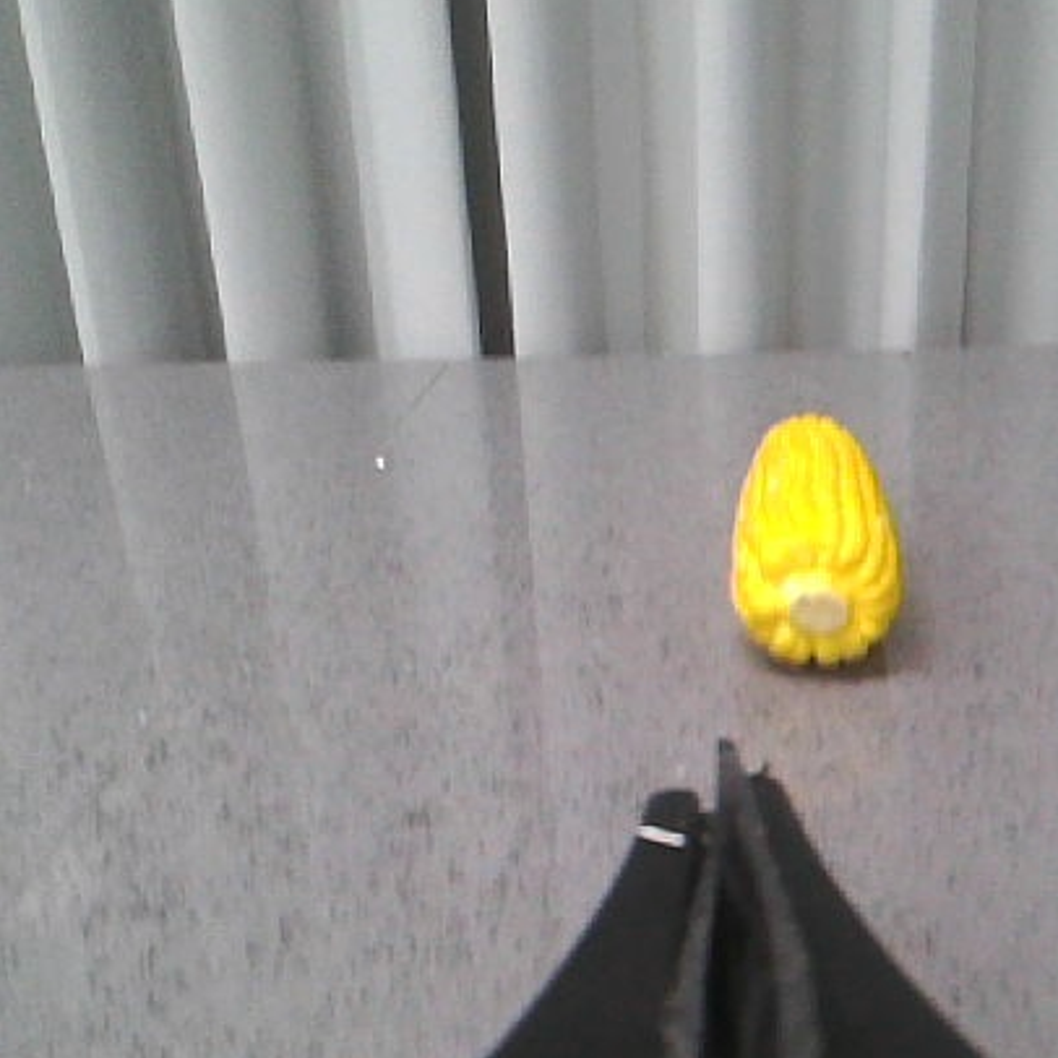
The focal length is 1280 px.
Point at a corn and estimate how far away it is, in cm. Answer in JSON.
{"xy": [819, 569], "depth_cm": 36.7}
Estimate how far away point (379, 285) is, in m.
0.775
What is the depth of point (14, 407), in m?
0.684
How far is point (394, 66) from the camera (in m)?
0.721
